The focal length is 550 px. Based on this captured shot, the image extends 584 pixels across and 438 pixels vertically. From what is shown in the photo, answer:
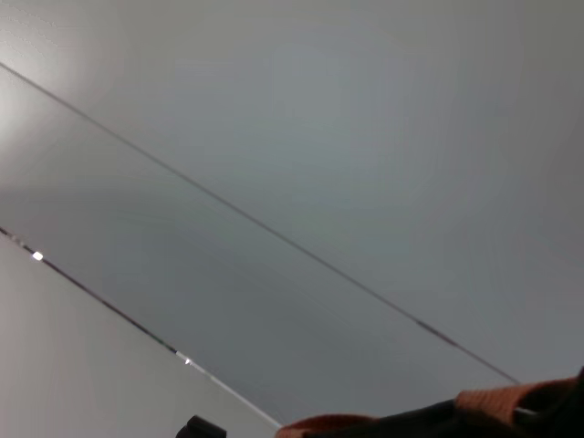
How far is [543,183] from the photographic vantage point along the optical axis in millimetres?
445

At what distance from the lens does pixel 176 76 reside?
1.889 ft

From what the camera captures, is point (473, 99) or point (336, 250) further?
point (336, 250)

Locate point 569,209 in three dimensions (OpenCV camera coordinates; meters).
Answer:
(0.217, -0.009, 0.446)

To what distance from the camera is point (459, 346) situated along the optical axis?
0.600 metres

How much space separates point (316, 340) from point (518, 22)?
0.470m

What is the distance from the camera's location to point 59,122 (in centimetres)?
72.9

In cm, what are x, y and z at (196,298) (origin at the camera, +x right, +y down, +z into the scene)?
(-15.0, 11.6, 81.6)

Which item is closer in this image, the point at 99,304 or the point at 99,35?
the point at 99,35

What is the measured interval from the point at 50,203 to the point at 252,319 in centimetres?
37.2

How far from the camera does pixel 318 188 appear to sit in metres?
0.569

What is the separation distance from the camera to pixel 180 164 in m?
0.657

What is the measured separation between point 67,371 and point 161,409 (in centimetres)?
16.2

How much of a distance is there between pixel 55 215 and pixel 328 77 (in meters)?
0.580

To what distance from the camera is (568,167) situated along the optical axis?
0.427m

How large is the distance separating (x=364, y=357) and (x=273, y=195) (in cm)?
24.4

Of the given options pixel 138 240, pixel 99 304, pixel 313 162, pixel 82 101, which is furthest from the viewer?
pixel 99 304

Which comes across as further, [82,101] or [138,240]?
[138,240]

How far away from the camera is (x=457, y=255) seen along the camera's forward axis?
53.0 cm

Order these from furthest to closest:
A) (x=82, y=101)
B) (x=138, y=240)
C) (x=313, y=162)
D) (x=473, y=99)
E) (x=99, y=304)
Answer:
(x=99, y=304) → (x=138, y=240) → (x=82, y=101) → (x=313, y=162) → (x=473, y=99)

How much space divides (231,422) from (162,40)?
622mm

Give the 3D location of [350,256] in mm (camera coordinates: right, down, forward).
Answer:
(57, 40, 603)

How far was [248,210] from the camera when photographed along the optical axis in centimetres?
64.4
